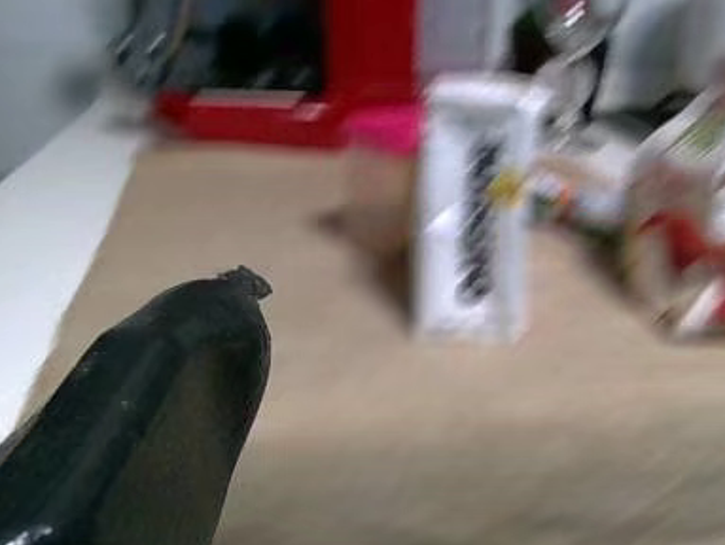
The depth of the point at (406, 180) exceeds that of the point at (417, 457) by 4 inches.
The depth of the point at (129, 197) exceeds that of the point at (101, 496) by 16 inches.
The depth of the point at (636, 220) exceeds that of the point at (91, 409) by 10 inches.
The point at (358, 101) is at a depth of 22 inches.
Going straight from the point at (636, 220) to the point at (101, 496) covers 12 inches.
